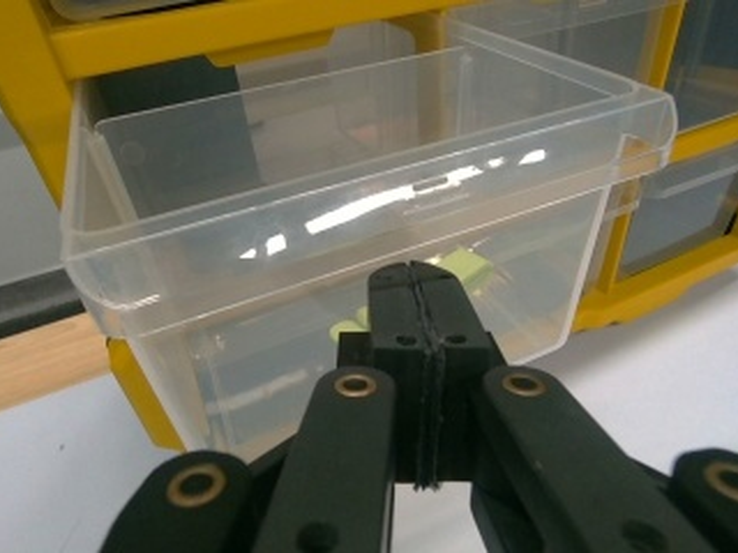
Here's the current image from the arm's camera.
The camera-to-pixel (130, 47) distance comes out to 0.136 m.
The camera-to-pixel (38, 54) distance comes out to 0.123 m.
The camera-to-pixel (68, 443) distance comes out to 0.283 m.
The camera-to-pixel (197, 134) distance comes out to 0.155 m.
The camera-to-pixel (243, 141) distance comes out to 0.164 m.
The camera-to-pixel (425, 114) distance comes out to 0.183 m.
